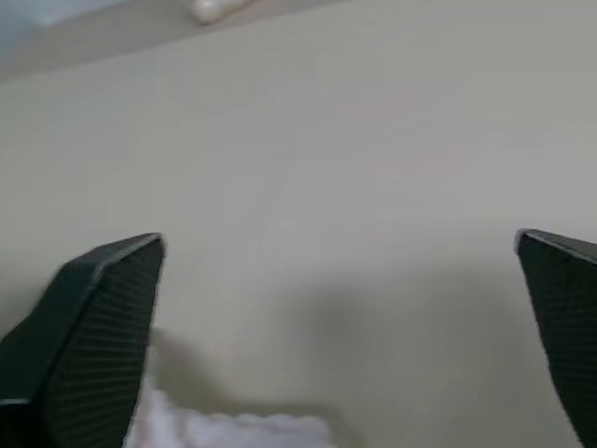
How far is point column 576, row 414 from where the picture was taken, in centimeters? Close to 8.1 centimeters.
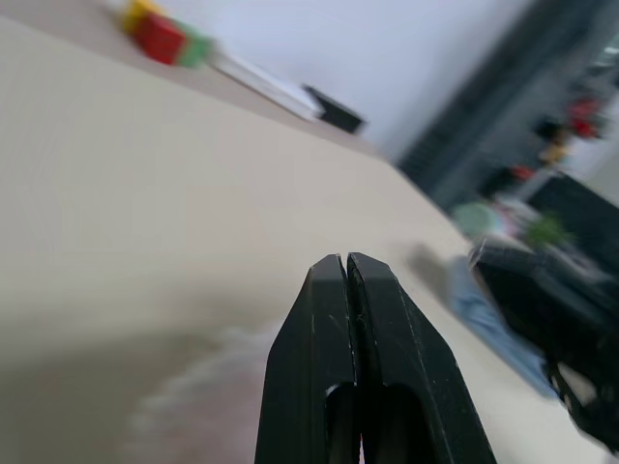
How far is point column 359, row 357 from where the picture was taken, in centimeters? Close to 6.6 centimeters.
